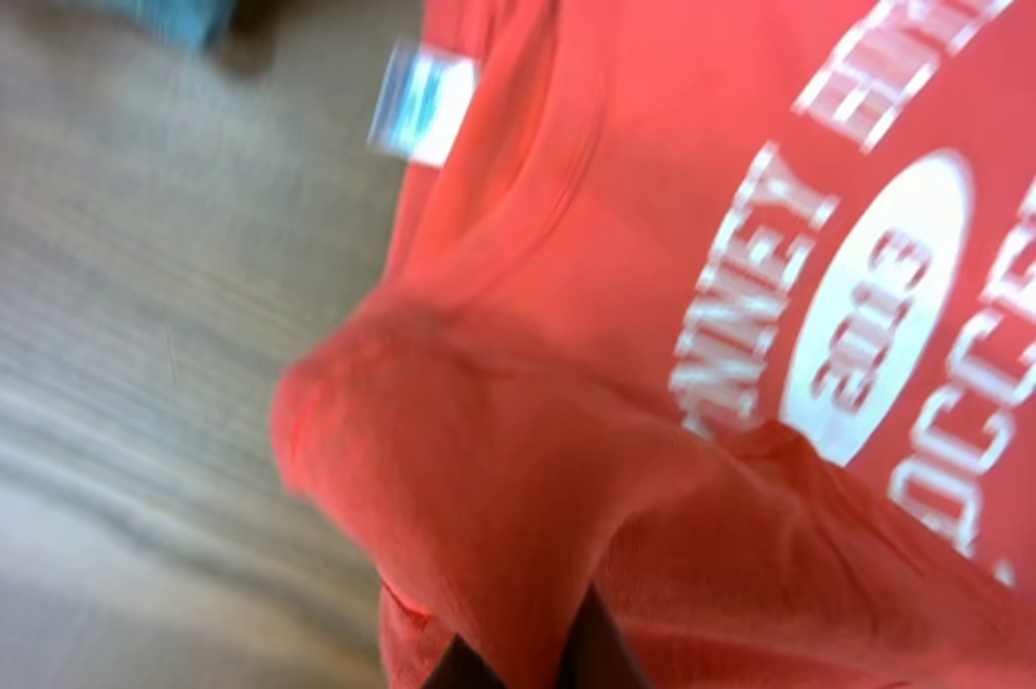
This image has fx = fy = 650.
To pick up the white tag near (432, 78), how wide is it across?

My estimate is 3.1cm.

